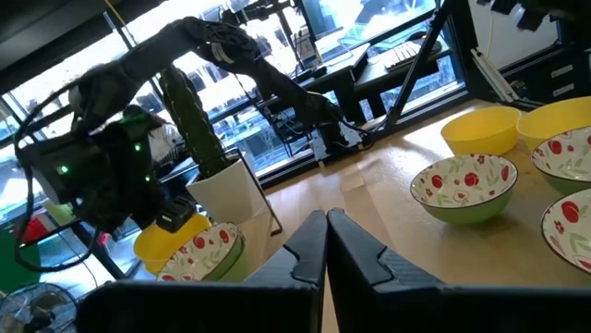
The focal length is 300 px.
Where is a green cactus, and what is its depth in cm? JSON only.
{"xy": [183, 103], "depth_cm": 55.4}
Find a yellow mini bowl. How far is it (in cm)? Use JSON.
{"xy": [159, 243], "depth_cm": 49.4}
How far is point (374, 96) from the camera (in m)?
1.115
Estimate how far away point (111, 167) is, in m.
0.397
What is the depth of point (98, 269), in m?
2.742
